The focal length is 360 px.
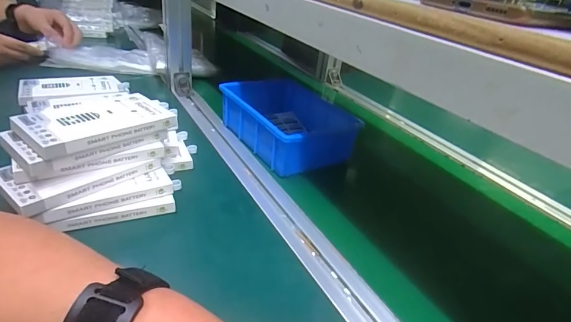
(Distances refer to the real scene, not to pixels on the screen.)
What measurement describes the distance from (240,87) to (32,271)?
16.35 inches

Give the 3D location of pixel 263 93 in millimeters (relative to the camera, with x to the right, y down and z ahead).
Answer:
(-36, -112, 598)

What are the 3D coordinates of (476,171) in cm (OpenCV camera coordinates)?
(29.3, 1.7, 55.5)

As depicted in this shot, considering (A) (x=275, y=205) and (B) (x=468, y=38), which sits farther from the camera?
(A) (x=275, y=205)

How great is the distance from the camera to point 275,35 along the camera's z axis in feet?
3.634

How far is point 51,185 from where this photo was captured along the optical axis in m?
0.333

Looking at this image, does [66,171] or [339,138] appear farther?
[339,138]

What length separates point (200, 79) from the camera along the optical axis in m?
0.759

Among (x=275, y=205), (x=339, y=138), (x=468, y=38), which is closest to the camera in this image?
(x=468, y=38)

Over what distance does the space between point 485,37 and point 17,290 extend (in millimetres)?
307

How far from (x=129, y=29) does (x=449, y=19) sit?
1055 millimetres

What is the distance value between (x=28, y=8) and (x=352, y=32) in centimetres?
79.5

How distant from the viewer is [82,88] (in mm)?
588

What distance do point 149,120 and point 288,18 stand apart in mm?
180

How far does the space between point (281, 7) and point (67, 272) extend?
1.021ft

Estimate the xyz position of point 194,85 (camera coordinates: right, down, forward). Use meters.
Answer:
(-0.189, -0.158, 0.753)

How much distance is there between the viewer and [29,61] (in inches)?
26.76

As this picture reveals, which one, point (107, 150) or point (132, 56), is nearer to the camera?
point (107, 150)

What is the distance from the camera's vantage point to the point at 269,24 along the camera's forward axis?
0.396 meters

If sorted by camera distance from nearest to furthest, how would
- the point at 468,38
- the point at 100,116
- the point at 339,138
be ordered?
1. the point at 468,38
2. the point at 100,116
3. the point at 339,138

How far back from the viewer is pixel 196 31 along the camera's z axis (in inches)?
59.80

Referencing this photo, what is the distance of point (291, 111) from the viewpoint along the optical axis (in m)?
0.611

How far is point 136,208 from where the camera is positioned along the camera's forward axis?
36.6cm
